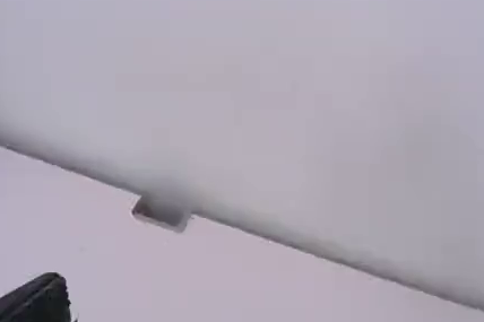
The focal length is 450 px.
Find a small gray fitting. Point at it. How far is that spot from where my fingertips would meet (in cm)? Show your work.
Where the fingertips would meet: at (282, 295), depth ~ 9.5 cm
Small gray fitting: at (161, 216), depth ~ 53.5 cm
Forward = object depth - fingertip depth = 53.5 - 9.5 = 44.0 cm
Right of the fingertips ~ -14.4 cm
Down from the fingertips ~ 6.6 cm
Distance = sqrt(forward**2 + right**2 + down**2) = sqrt(44.0**2 + (-14.4)**2 + 6.6**2) = 46.8 cm
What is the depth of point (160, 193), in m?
0.561
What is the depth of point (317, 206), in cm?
49.8
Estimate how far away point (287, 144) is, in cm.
45.8
